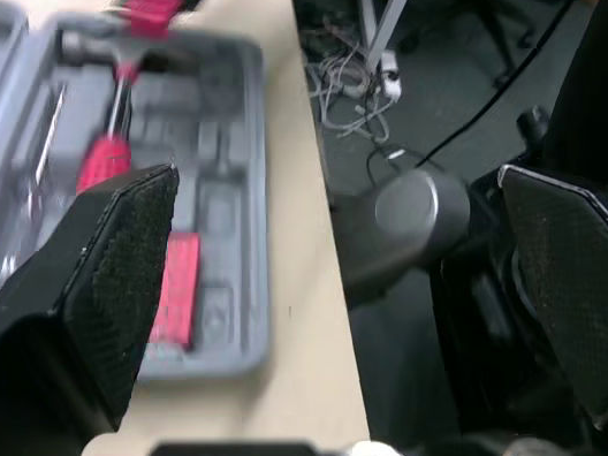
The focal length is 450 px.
The camera sees the point at (298, 282) at a depth of 21.5 cm.
The photo places the point at (384, 199) at a depth of 46.9 cm.
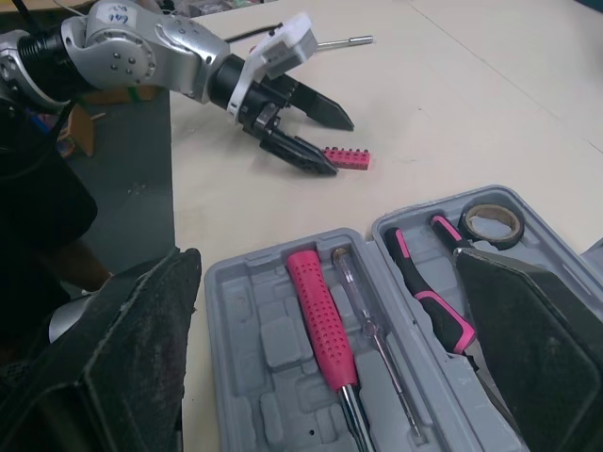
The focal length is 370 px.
The camera sees the point at (316, 121) at a depth of 40.4 cm.
The photo places the point at (219, 391) at a depth of 22.3 cm.
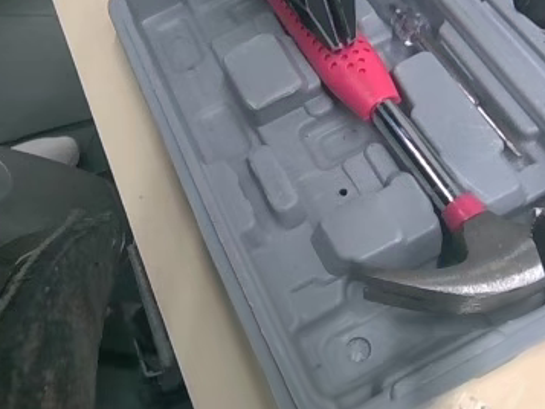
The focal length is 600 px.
The camera sees the point at (478, 380) at a depth of 18.4 cm.
The photo places the point at (95, 284) at a depth of 9.1 cm.
